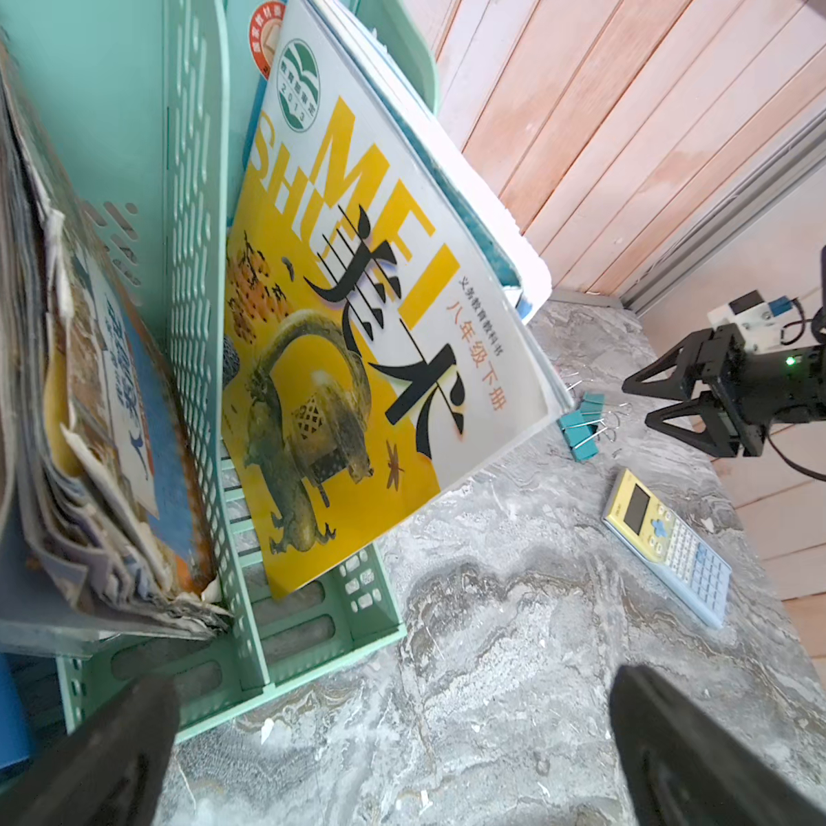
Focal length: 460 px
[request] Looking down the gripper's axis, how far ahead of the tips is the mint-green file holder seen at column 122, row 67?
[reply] 185 millimeters
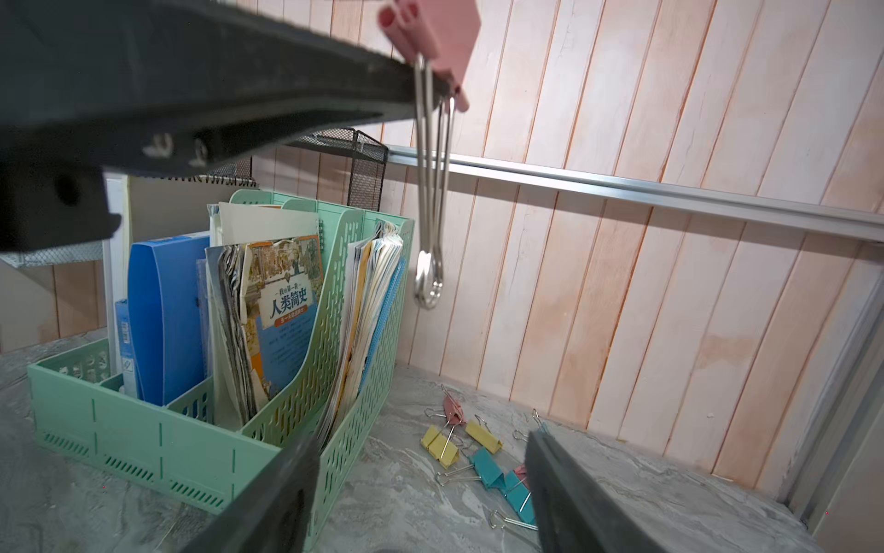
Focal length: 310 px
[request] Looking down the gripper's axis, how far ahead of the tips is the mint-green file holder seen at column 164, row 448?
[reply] 127 millimeters
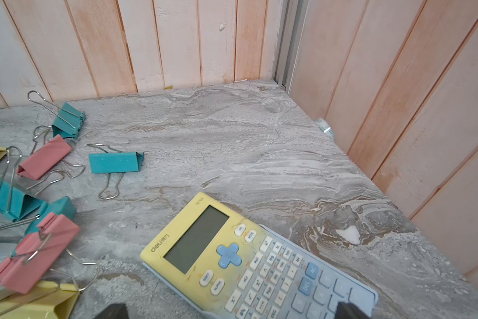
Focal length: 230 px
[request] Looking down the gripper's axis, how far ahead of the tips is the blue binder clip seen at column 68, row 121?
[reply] 234 millimeters
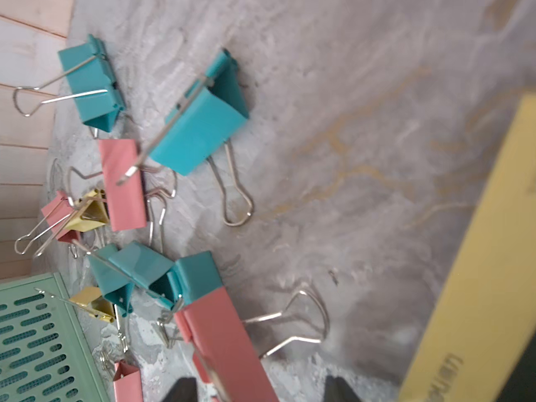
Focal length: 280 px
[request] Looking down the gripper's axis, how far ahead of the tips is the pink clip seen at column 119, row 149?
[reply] 105 millimeters
